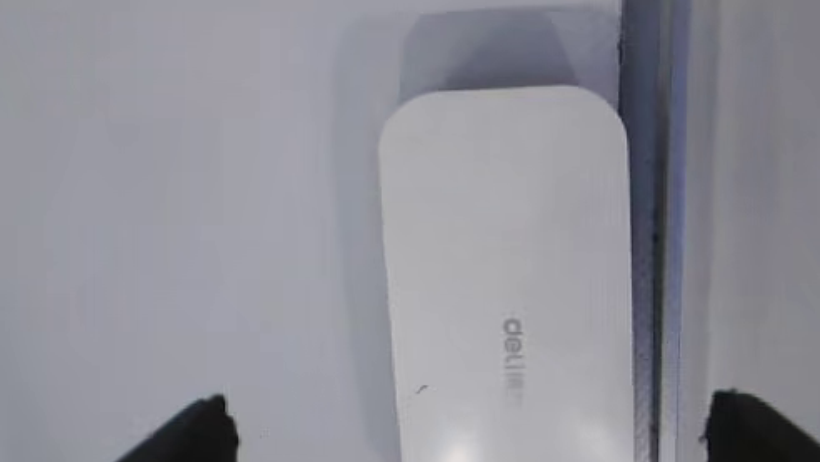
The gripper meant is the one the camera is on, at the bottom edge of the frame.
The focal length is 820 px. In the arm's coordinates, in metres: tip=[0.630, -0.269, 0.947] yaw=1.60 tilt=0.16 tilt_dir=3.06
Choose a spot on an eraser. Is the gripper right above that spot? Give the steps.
Eraser: at (507, 331)
Going straight down, the gripper lands at: (455, 272)
Gap right in the picture ≈ 0.014 m
Gap up in the picture ≈ -0.016 m
Picture right, in the arm's axes = (cos(yaw), sin(yaw)) = (cos(1.60), sin(1.60)) = (-0.029, 1.000)
Picture up, in the arm's axes = (-sin(yaw), cos(yaw)) = (-1.000, -0.029)
Move = gap right × picture right + gap up × picture up = 0.014 × (-0.029, 1.000) + (-0.016) × (-1.000, -0.029) = (0.016, 0.014) m
New position = tip + move = (0.630, -0.269) + (0.016, 0.014) = (0.646, -0.255) m
Distance to move = √(0.016² + 0.014²) = 0.021 m
Lined up (within 0.02 m)? 0.021 ≥ 0.02, so no
